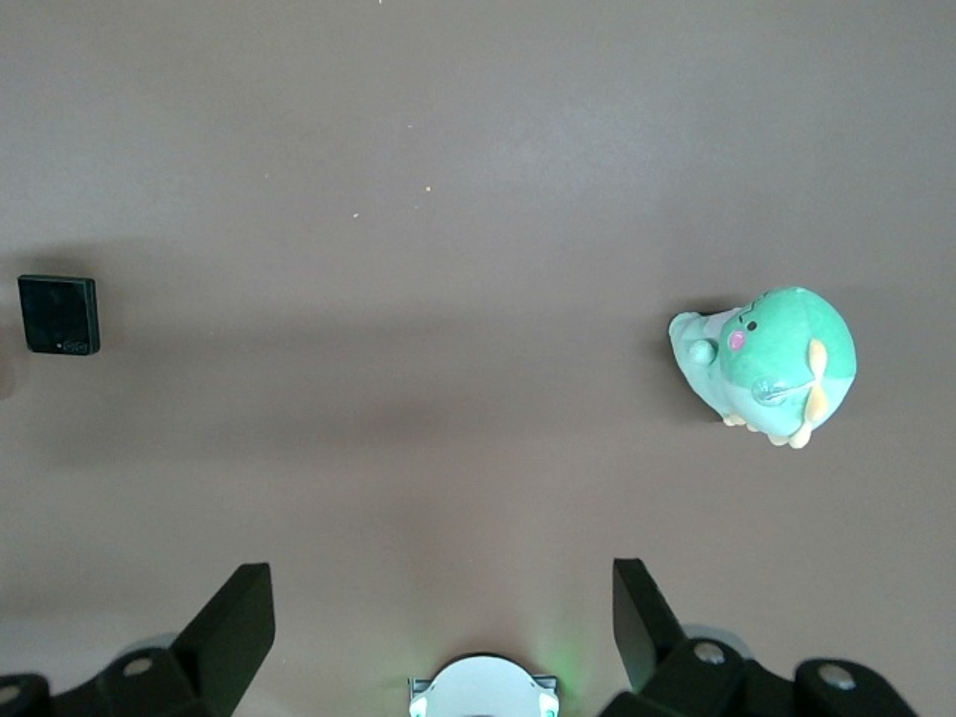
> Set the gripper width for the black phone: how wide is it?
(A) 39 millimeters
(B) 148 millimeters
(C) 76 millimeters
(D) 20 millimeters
C
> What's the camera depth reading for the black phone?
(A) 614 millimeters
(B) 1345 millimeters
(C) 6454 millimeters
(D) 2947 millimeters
A
